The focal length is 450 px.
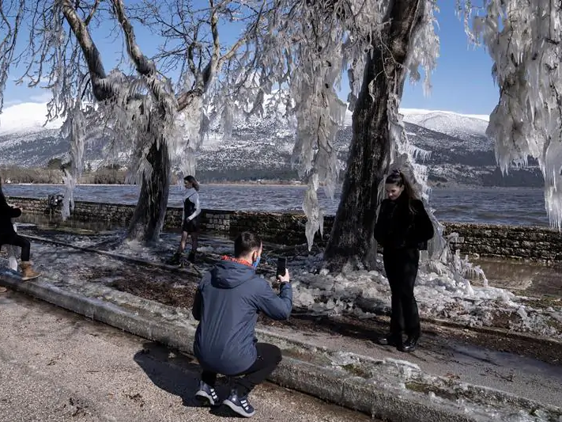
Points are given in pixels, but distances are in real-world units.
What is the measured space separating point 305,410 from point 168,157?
8.56m

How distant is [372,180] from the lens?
724 centimetres

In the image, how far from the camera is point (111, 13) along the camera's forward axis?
10.9m

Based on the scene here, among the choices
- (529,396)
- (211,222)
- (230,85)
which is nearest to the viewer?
(529,396)

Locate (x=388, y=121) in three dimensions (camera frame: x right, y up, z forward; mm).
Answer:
(1669, 1389, 7030)

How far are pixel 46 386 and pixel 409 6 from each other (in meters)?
6.80

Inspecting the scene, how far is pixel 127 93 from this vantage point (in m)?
10.0

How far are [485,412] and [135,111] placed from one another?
9.25 meters

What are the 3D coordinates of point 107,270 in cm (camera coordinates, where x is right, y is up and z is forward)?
(-316, -108, 812)

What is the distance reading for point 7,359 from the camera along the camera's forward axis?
12.2 feet

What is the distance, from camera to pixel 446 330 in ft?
16.8

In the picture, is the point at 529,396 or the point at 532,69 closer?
the point at 529,396

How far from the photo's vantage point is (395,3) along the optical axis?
7001 millimetres

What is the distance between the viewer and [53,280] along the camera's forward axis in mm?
6097

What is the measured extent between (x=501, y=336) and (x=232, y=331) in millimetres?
3429

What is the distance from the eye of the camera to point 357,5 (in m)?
7.49

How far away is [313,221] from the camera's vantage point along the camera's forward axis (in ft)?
22.9

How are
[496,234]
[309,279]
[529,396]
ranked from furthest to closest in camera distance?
[496,234] > [309,279] > [529,396]

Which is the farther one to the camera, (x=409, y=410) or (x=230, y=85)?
(x=230, y=85)

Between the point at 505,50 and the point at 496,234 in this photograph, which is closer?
the point at 505,50

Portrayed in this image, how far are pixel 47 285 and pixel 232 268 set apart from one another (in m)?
3.95

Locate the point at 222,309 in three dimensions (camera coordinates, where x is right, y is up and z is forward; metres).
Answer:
(-0.39, -0.65, 2.96)

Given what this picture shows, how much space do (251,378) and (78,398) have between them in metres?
1.23
